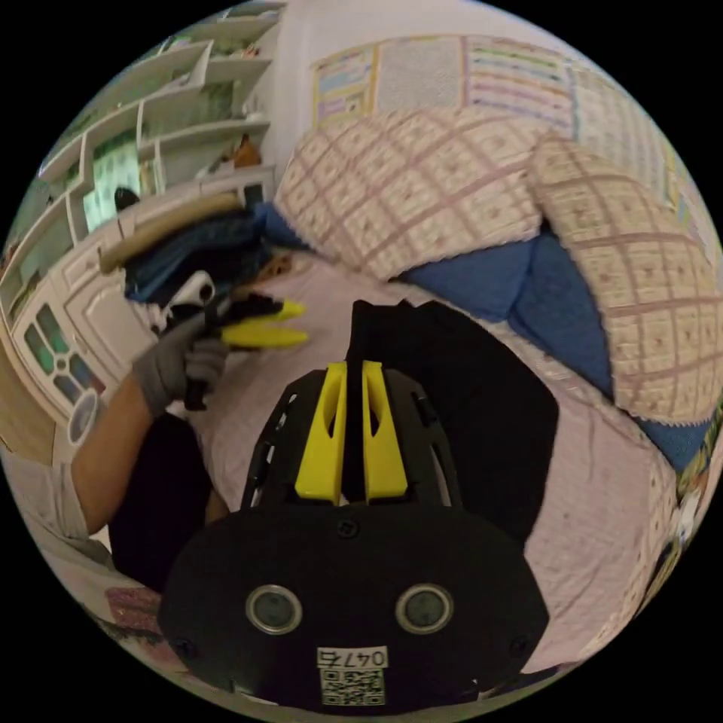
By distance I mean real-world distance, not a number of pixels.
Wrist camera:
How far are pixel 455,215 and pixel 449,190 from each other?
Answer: Approx. 10.2 cm
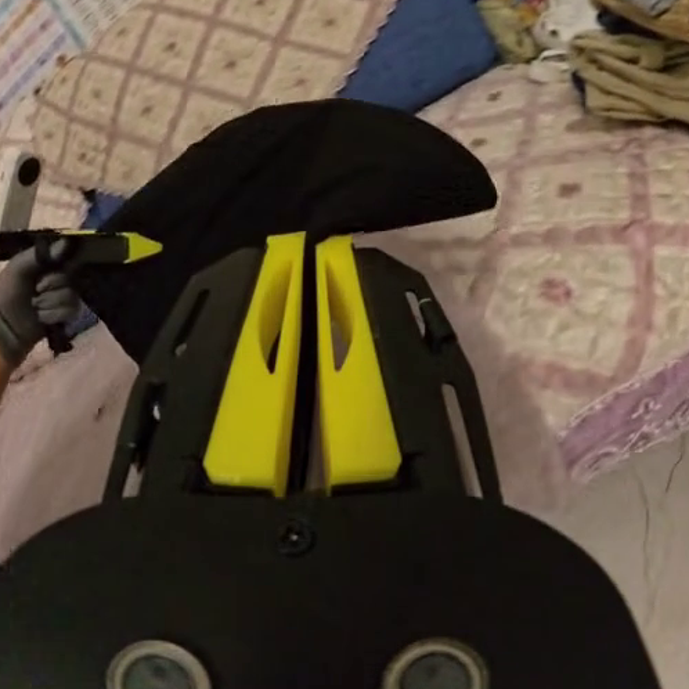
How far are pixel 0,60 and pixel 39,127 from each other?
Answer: Approx. 82.6 cm
